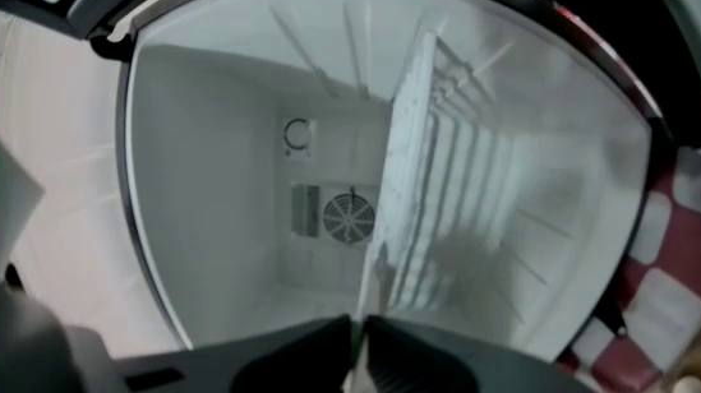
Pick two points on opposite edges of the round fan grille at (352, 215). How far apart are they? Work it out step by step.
Real size ≈ 7.9 cm
Endpoints: (331, 237), (366, 201)
Size in pixels = √((366 − 331)² + (237 − 201)²) = 50 px
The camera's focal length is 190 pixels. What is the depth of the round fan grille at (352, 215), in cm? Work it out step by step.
Depth = focal length × real size / size in pixels = 190 × 7.9 / 50 = 30.0 cm
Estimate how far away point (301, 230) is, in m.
0.316
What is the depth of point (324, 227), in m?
0.303
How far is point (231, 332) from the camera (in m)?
0.219
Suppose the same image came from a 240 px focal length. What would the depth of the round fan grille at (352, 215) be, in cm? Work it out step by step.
Depth = focal length × real size / size in pixels = 240 × 7.9 / 50 = 37.9 cm
